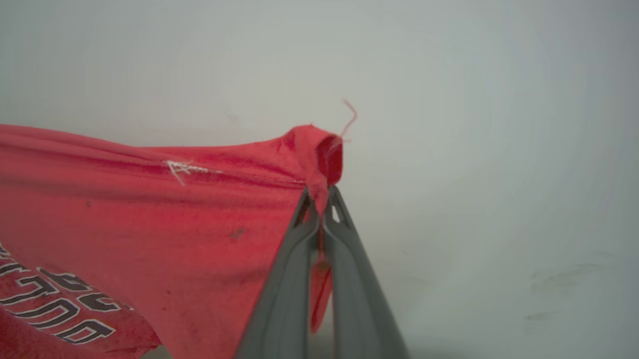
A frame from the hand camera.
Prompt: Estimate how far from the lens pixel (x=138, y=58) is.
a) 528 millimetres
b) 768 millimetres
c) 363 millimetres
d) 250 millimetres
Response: d

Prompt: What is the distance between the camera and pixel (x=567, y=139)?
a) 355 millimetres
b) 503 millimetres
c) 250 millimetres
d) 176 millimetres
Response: c

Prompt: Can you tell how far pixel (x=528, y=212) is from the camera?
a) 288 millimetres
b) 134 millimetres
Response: a

